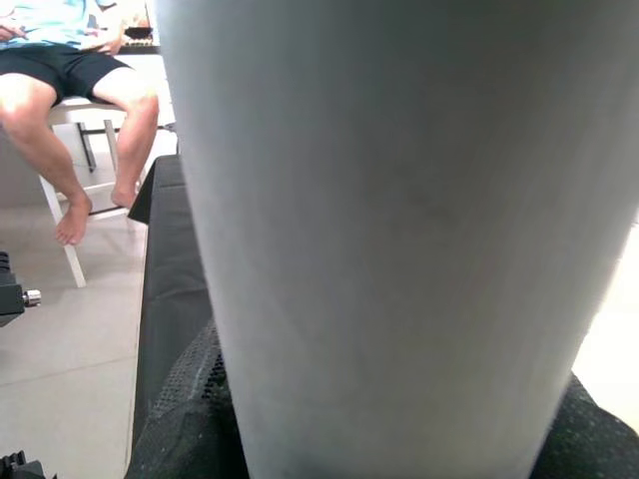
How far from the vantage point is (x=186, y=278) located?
1.254 ft

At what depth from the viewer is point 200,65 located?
0.061m

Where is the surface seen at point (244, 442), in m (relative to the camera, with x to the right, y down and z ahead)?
(-0.011, 0.031, 0.060)

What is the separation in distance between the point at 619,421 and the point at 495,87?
5.9 centimetres

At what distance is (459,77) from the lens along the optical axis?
0.127 feet

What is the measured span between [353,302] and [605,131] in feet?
0.105

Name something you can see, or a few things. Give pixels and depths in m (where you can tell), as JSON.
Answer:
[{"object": "leg", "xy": [399, 230], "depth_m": 0.043}, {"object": "chair", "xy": [90, 115]}]

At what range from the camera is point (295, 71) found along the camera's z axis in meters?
0.040

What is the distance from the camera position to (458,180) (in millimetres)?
41

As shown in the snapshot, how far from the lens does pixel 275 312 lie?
5.8cm

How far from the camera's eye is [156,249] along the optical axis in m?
0.423

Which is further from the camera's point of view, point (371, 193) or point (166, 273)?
point (166, 273)

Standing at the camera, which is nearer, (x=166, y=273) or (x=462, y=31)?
(x=462, y=31)

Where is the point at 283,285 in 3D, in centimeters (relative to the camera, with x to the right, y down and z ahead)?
(-0.4, 0.7, 5.0)

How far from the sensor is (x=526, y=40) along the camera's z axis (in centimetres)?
3.8

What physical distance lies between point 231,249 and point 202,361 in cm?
1.9

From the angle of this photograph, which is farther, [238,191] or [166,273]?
[166,273]

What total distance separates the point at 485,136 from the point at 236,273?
0.135ft
